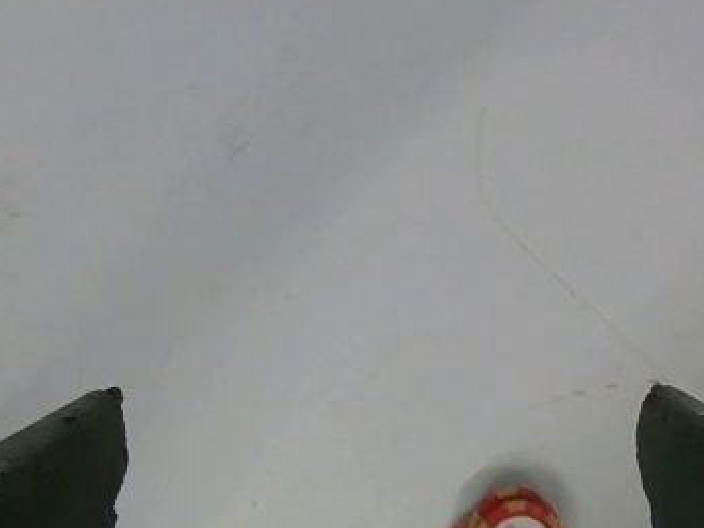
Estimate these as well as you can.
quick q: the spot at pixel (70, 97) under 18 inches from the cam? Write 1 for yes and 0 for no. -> 1
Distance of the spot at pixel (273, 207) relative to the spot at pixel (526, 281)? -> Looks like 4.5 inches.
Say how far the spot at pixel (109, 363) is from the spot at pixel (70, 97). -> I'd say 4.3 inches.
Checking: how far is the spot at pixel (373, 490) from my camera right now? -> The camera is 14.5 inches from the spot at pixel (373, 490).
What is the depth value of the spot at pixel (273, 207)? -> Looks like 14.6 inches.
